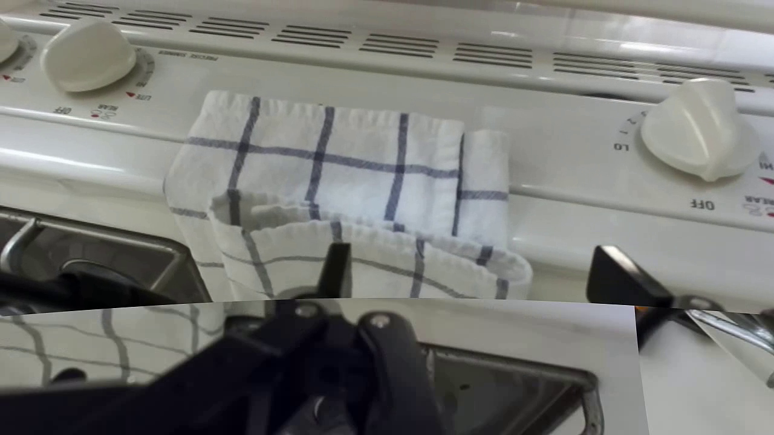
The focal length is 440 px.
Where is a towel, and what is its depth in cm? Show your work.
Pixel: (299, 176)
Opposite edges: (166, 196), (507, 193)
Apparent span = √((507 - 166)² + (196 - 193)²) = 341 px
Real span ≈ 15.8 cm
Depth = focal length · real span / apparent span = 440 · 15.8 / 341 = 20.4 cm
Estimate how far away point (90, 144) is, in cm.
22.7
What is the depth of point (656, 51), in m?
0.268
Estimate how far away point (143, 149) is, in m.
0.223
